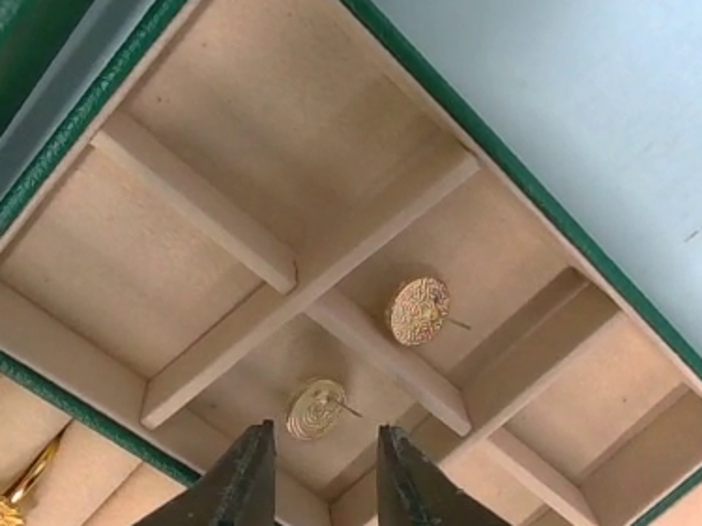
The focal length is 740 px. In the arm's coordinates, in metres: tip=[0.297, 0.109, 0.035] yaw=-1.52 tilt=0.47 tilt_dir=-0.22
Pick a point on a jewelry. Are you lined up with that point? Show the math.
Jewelry: at (420, 307)
Where the gripper would land: (317, 407)
Gap right in the picture ~ 0.021 m
Gap up in the picture ~ 0.023 m
Picture right, in the arm's axes = (cos(yaw), sin(yaw)) = (cos(-1.52), sin(-1.52)) = (0.051, -0.999)
Picture up, in the arm's axes = (-sin(yaw), cos(yaw)) = (0.999, 0.051)
Move = gap right * picture right + gap up * picture up = 0.021 * (0.051, -0.999) + 0.023 * (0.999, 0.051) = (0.024, -0.020) m
New position = tip + move = (0.297, 0.109) + (0.024, -0.020) = (0.321, 0.089) m
Distance to move = sqrt(0.024**2 + (-0.020)**2) = 0.031 m
Lined up (within 0.02 m)? 0.031 >= 0.02, so no
